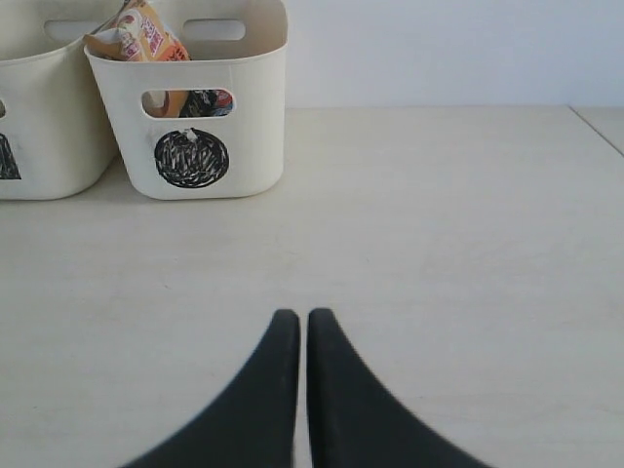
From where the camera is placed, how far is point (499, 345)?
335mm

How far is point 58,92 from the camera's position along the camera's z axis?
425 millimetres

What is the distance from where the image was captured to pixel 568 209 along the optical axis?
0.466 meters

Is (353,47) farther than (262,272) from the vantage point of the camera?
Yes

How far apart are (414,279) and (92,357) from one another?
0.244 m

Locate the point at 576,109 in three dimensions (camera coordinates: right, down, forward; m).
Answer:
(0.362, -0.141, 0.660)

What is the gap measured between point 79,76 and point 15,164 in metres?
0.103

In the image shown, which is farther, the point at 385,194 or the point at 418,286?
the point at 385,194

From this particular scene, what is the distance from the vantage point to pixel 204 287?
38.4 centimetres

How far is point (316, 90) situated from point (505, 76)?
0.252m

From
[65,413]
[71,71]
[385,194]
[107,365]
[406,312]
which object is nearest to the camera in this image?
[65,413]

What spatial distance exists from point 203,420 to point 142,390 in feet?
0.883

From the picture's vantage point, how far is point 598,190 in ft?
1.618

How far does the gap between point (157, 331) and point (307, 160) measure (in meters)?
0.274

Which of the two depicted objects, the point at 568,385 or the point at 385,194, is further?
the point at 385,194

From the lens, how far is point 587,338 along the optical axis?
0.339 m

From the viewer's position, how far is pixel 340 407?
7.5 centimetres

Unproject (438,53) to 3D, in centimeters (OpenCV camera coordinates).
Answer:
(16.5, -20.7, 62.4)

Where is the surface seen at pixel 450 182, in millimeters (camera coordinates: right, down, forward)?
(148, -32, 508)

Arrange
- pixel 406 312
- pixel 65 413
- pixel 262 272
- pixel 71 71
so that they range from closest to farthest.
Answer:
pixel 65 413
pixel 406 312
pixel 262 272
pixel 71 71

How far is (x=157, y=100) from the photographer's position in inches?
17.62

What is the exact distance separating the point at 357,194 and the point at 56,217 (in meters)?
0.294

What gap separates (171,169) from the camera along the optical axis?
0.455 meters
